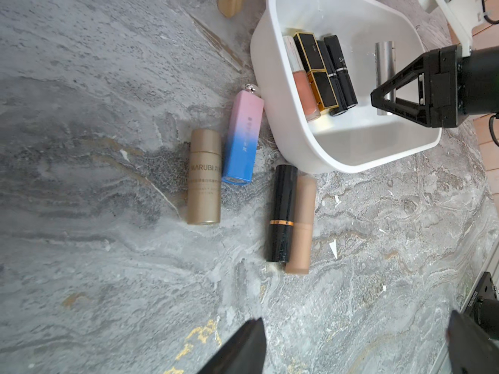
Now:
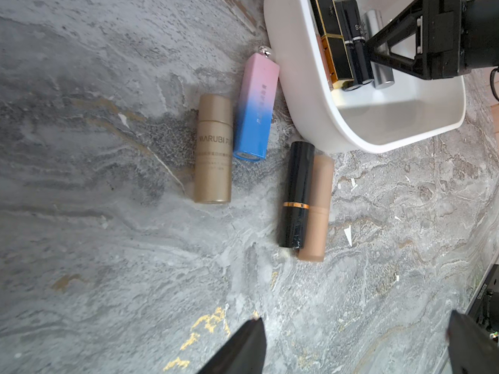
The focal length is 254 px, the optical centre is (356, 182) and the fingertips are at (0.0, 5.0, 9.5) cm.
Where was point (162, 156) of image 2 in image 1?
[158, 185]
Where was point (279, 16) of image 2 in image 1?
[263, 59]
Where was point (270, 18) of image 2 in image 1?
[255, 58]
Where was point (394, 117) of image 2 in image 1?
[376, 138]
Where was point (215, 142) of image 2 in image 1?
[205, 170]
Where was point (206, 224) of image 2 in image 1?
[198, 243]
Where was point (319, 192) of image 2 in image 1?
[302, 210]
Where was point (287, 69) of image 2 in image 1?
[270, 103]
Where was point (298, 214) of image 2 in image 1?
[283, 231]
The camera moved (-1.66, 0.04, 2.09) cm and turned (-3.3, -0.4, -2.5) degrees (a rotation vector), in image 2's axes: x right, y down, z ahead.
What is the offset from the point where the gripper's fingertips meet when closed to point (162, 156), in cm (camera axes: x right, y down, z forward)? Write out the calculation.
Match in image 1: (158, 185)
Lens distortion: small
Corrected for the turn = (158, 185) rotated by (3.3, 0.4, 2.5) degrees = (161, 162)
Shift in y = 162 - 156 = 6 px, too small to triangulate
Depth by eye ≈ 15.0 cm
Right of the camera = (x - centre x) × depth / focal length = (162 - 356) × 15.0 / 254 = -11.5 cm
Down from the camera = (y - centre y) × depth / focal length = (156 - 182) × 15.0 / 254 = -1.5 cm
Offset = (right, down, depth) - fingertips = (-11.5, -1.5, 15.0) - (0.0, 5.0, 9.5) = (-11.5, -6.5, 5.5) cm
Between the fingers? no
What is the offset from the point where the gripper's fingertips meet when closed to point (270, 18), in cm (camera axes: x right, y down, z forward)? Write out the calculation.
Match in image 1: (255, 58)
Lens distortion: small
Corrected for the turn = (255, 58) rotated by (3.3, 0.4, 2.5) degrees = (260, 35)
Shift in y = 35 - 18 = 17 px
Pixels from centre = 35 - 182 = -147 px
Depth = (focal length × move down - pixels from centre × move ahead) / shift = (254 × 0.04 - (-147) × 2.09) / 17 = (10.16 - (-307.23)) / 17 = 317.39 / 17 = 18.7 cm
Right of the camera ≈ -6.3 cm
Down from the camera ≈ -11.4 cm
Offset = (right, down, depth) - fingertips = (-6.3, -11.4, 18.7) - (0.0, 5.0, 9.5) = (-6.3, -16.4, 9.2) cm
Between the fingers? no
